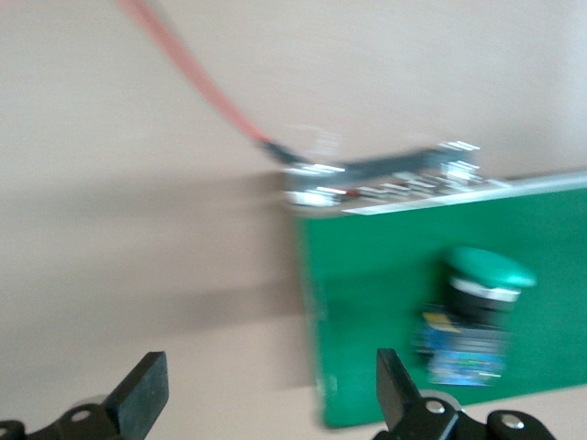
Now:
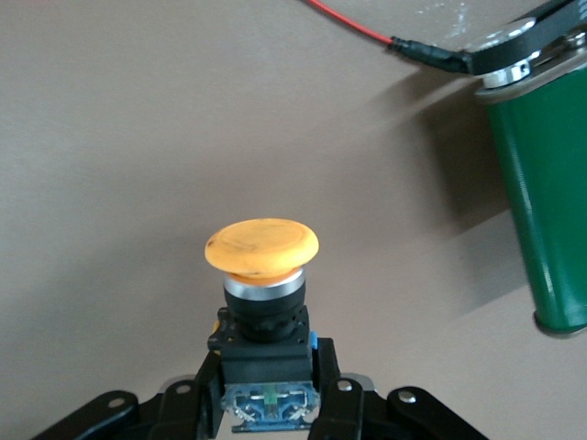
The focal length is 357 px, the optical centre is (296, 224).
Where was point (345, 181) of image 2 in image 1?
[199, 237]
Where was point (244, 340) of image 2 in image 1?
moved
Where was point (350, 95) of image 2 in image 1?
[222, 170]
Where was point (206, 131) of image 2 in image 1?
[91, 156]
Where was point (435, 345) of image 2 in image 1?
[249, 410]
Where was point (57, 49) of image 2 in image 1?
out of view
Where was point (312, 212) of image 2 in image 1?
[164, 253]
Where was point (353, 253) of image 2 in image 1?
[192, 300]
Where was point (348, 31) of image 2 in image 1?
[232, 121]
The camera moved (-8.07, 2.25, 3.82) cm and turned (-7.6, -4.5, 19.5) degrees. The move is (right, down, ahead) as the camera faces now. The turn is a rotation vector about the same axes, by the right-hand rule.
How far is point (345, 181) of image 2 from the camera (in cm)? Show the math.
In image 1: (199, 237)
Lens distortion: small
Without the rotation = (199, 237) rotated by (7.6, 4.5, -19.5) degrees = (230, 217)
Disparity in x = 230 - 345 = -115 px
Pixels from centre = 230 - 296 = -66 px
Depth = (focal length · move right - pixels from centre · move ahead) / disparity = (357 · (-8.07) - (-66) · 3.82) / (-115) = (-2880.99 - (-252.12)) / (-115) = -2628.87 / (-115) = 22.9 cm
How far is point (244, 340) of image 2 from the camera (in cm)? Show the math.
In image 1: it moved, so can't triangulate
Depth ≈ 12.7 cm
